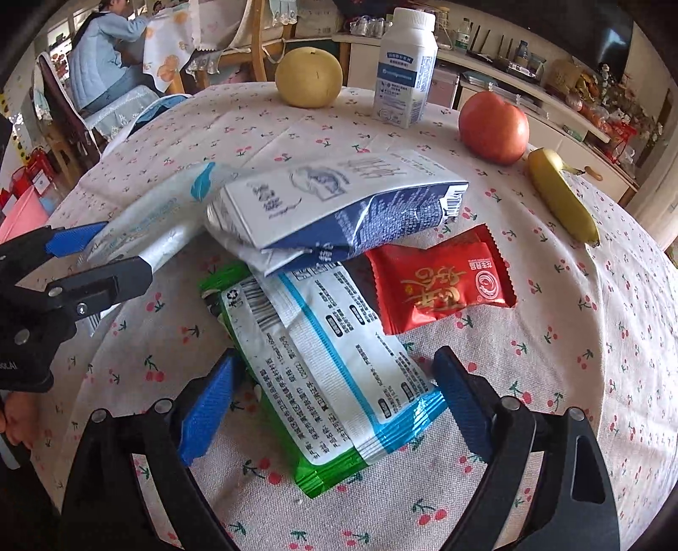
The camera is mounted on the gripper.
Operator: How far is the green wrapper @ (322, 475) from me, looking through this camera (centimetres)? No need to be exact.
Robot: 8 cm
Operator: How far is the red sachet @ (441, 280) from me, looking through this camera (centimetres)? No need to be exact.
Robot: 12 cm
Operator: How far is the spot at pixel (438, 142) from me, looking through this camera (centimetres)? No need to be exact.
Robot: 22 cm
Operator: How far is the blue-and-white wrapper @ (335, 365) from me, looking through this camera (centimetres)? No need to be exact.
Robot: 10 cm
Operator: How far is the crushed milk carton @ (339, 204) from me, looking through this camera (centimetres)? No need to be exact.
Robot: 10 cm
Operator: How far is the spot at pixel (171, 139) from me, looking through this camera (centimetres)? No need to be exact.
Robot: 24 cm
